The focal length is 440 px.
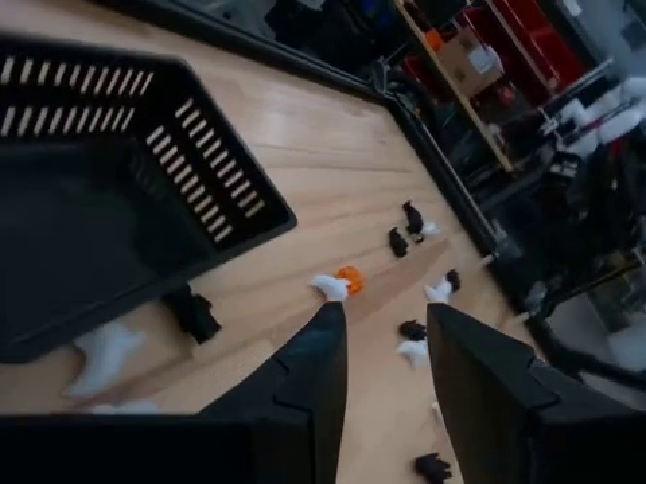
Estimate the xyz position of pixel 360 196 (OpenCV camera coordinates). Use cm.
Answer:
(4.1, -4.8, 46.8)

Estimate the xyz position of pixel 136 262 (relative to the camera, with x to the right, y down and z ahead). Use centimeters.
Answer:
(-9.1, 1.0, 22.1)

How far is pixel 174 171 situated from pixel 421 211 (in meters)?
0.41

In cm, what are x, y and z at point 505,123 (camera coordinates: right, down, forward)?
(131.8, -86.0, 305.5)

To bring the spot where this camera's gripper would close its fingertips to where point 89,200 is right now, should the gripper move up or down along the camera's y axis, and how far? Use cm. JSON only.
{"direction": "up", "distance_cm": 4.0}

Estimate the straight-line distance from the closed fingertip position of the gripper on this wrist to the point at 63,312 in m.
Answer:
0.14

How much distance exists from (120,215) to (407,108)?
2.124 ft

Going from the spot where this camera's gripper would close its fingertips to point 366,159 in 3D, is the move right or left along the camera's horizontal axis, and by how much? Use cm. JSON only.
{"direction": "right", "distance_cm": 3.8}

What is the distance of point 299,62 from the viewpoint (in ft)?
1.66

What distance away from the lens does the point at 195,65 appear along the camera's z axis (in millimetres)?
362

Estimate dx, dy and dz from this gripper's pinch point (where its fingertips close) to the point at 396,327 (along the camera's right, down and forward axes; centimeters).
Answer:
(4.7, 5.5, 27.0)

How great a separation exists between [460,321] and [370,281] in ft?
0.99

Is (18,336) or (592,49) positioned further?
(592,49)

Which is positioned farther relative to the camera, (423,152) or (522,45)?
(522,45)

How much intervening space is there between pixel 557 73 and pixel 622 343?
2367mm

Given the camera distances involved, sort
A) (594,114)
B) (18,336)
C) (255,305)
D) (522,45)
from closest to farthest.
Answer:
(18,336), (255,305), (594,114), (522,45)

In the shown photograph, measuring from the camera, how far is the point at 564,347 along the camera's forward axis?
67.8cm

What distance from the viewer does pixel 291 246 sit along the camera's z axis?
327 mm

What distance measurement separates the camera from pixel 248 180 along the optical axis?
0.818 ft

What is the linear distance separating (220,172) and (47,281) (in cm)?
10.4

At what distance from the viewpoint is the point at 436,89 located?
3.06m

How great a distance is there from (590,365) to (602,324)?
376.4 centimetres

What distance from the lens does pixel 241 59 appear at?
428 mm

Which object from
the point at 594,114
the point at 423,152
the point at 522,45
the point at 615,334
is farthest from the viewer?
the point at 615,334

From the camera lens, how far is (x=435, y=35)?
116.31 inches

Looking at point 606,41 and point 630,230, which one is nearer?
point 630,230

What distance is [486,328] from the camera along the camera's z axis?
0.08 meters
